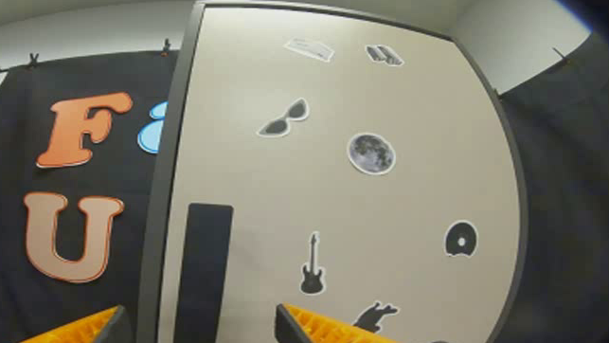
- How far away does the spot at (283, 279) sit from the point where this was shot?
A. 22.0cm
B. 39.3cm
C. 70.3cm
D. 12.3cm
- A
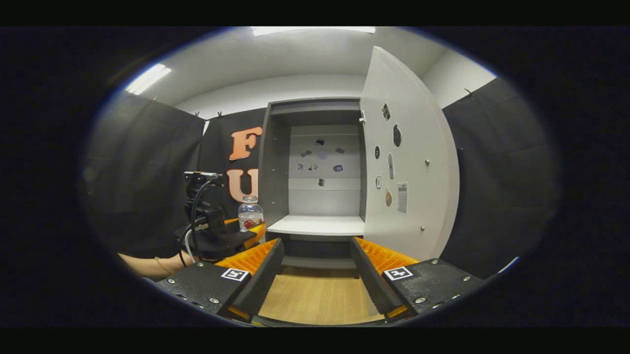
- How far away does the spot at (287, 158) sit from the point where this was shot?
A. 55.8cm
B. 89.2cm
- B
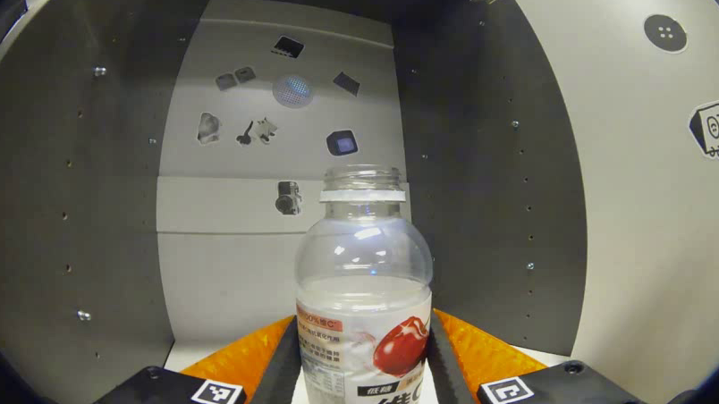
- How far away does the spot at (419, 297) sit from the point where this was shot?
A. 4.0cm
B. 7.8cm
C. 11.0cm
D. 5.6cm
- C
